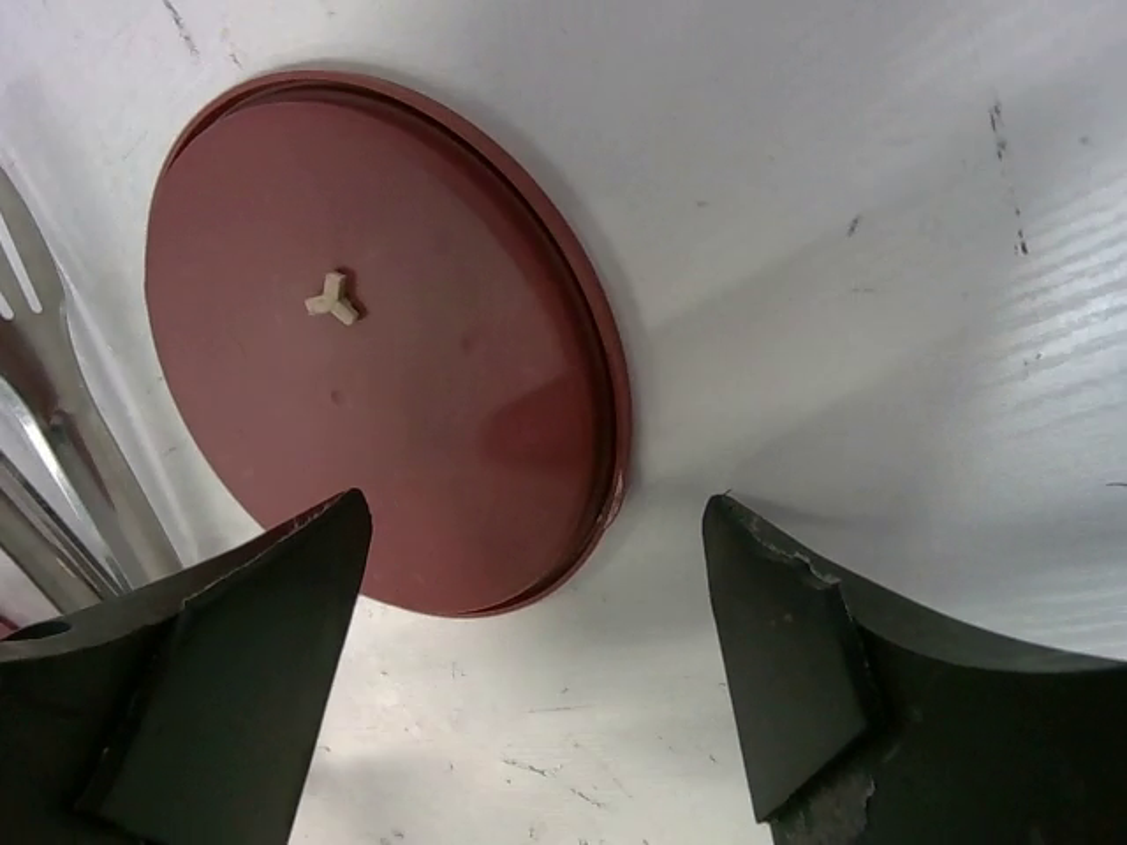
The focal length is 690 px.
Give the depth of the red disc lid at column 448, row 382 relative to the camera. Approx. 155 millimeters
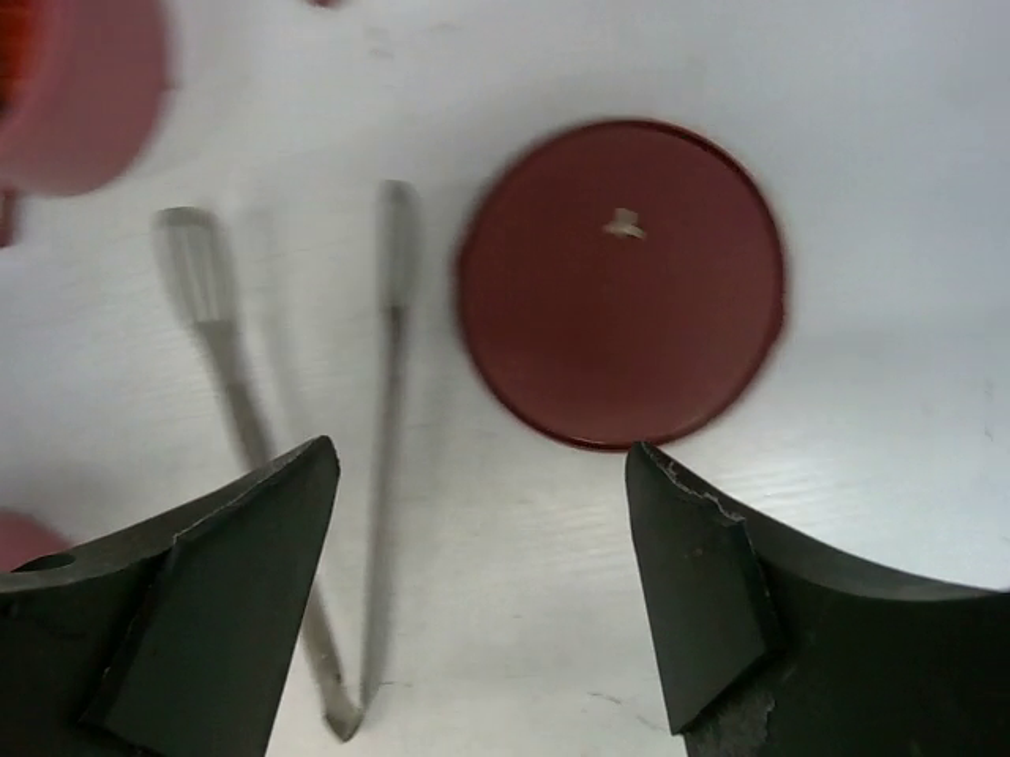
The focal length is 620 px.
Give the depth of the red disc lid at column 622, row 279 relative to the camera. Approx. 260 millimeters
